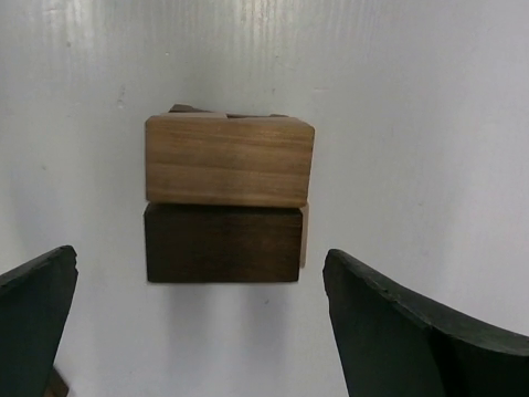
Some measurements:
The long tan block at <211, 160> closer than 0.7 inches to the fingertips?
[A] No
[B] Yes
[A]
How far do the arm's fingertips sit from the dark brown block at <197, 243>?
0.5 inches
